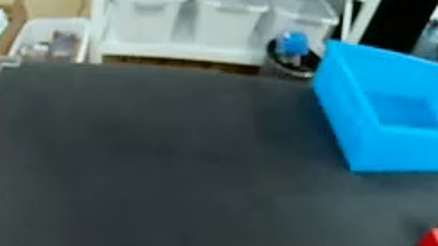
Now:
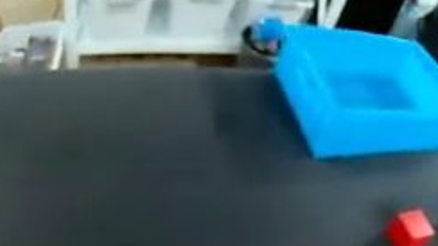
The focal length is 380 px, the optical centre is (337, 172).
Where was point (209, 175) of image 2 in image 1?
[248, 180]
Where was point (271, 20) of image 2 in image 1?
[296, 35]
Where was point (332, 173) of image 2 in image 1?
[366, 187]
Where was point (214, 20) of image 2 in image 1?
[240, 31]
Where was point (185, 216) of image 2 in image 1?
[225, 218]
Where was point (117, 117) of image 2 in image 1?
[158, 116]
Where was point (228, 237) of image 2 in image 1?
[267, 242]
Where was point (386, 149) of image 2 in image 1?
[417, 168]
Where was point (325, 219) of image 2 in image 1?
[360, 231]
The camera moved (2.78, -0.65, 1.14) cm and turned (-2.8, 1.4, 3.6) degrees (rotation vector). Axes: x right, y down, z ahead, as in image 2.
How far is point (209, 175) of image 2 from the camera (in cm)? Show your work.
Match in image 1: (248, 180)
Lens distortion: too large to triangulate
Depth by eye ~ 34.4 cm
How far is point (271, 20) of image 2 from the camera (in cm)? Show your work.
Match in image 1: (296, 35)
Lens distortion: too large to triangulate
Depth by eye ~ 145.9 cm
